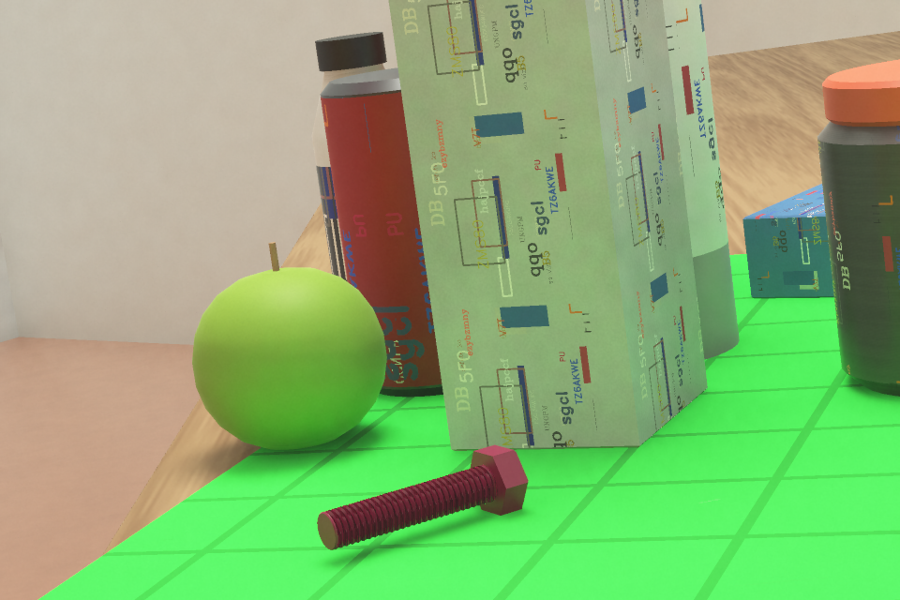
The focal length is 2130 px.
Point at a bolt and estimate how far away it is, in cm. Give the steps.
Position in the image: (430, 500)
Opposite edges: (318, 531), (524, 472)
Apparent size = √((524 − 318)² + (531 − 472)²) = 214 px
Actual size ≈ 6.6 cm
Depth = focal length × actual size ÷ apparent size = 2130 × 6.6 ÷ 214 = 65.7 cm
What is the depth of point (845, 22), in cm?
334.0
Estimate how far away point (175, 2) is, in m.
4.33
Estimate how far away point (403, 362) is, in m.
0.81
